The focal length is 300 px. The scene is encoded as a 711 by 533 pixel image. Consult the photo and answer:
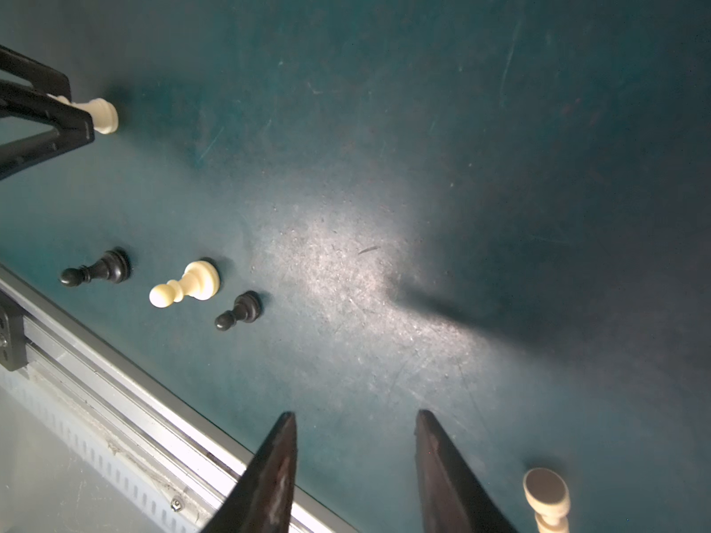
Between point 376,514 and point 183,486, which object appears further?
point 183,486

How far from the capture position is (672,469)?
0.120m

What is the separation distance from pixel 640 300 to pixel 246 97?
18.0cm

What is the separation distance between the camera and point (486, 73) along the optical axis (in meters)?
0.109

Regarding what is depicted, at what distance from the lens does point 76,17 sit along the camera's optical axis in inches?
6.49

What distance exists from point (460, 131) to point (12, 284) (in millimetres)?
375

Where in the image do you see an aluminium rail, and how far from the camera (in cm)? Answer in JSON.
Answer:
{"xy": [122, 369], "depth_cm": 22.9}

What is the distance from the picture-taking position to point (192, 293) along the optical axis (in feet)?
0.539

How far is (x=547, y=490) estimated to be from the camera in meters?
0.129

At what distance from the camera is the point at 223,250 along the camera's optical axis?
0.168 meters

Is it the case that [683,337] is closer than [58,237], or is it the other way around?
[683,337]

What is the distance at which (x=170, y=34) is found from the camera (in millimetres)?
147

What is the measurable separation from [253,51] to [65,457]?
1.338 feet

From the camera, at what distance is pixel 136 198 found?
0.182 meters

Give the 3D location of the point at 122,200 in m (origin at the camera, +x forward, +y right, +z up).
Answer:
(0.187, -0.151, 0.040)

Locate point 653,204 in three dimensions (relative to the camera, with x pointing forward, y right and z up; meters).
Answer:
(0.103, 0.099, 0.019)

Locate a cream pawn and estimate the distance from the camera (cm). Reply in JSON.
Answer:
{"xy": [187, 284], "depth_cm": 16.1}

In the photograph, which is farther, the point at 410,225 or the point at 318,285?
the point at 318,285

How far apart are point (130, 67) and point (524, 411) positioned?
0.258 m
